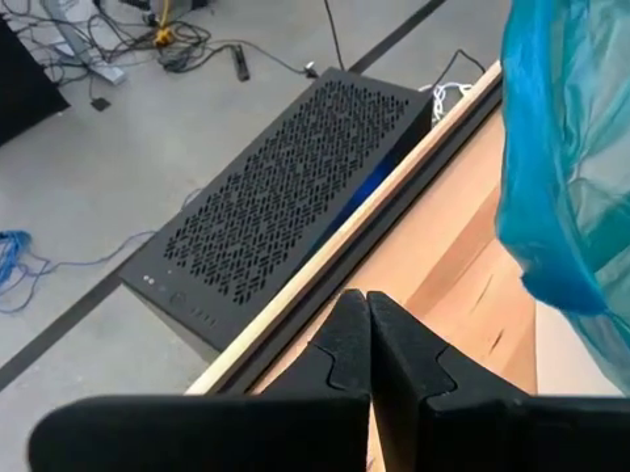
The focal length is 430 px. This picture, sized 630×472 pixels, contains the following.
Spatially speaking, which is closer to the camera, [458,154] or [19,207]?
[458,154]

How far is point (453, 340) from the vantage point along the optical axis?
327 millimetres

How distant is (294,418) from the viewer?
0.034 metres

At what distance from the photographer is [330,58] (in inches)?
77.97

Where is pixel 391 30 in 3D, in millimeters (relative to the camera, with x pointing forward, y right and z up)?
(2038, 372, 991)

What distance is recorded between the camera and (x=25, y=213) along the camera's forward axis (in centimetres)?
167.9

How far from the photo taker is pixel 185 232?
70.2 cm

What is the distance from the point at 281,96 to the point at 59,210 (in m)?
0.998

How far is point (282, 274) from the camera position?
622 mm

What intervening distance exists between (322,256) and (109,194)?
4.990 feet

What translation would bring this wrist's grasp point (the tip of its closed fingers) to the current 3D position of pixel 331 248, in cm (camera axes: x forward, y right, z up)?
(27.5, 0.1, 0.9)

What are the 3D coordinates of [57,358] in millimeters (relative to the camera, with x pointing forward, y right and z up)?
(1273, -762, -363)

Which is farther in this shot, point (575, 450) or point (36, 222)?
point (36, 222)

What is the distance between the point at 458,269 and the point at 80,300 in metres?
1.361

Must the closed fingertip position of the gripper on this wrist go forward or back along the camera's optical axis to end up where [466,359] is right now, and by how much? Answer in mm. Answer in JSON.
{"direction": "back", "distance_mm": 41}

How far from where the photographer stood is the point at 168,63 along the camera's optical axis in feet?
7.066

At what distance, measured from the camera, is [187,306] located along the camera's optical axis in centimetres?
61.4

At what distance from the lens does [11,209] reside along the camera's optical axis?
1.704 metres

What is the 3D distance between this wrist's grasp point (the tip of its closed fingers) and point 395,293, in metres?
0.258

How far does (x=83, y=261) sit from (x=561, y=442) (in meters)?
1.663

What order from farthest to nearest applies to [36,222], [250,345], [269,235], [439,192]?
1. [36,222]
2. [269,235]
3. [439,192]
4. [250,345]

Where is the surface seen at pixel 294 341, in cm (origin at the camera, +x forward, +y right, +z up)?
(34.9, -1.6, -8.7)

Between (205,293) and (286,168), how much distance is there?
26.4 centimetres

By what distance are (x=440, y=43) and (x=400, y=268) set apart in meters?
1.851

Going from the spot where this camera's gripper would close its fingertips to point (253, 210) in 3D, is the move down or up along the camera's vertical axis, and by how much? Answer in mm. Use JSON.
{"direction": "up", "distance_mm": 62}

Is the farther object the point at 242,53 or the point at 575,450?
the point at 242,53

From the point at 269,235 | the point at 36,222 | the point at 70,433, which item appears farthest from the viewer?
the point at 36,222
